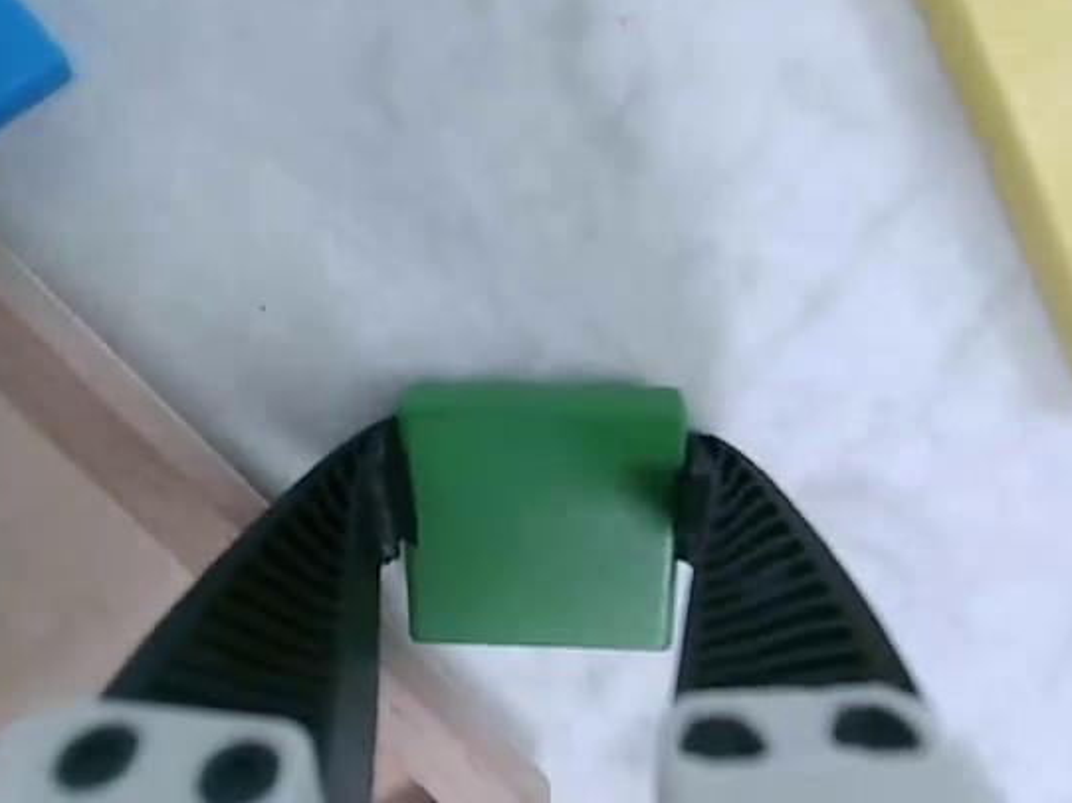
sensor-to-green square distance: 12.2 centimeters
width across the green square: 3.5 centimeters
